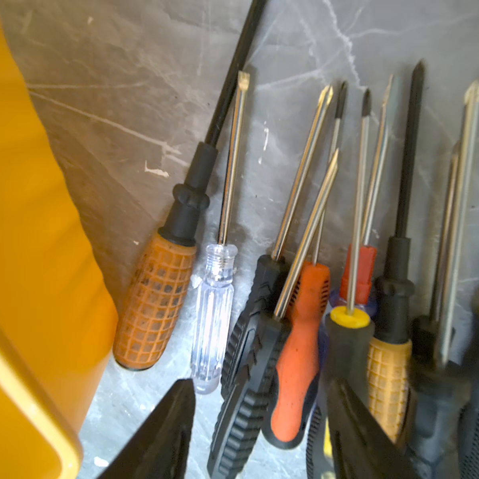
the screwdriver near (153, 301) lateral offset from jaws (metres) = 0.046 to the left
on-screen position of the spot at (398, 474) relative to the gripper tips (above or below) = below
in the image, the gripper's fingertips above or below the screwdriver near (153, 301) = below
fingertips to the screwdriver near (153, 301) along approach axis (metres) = 0.034
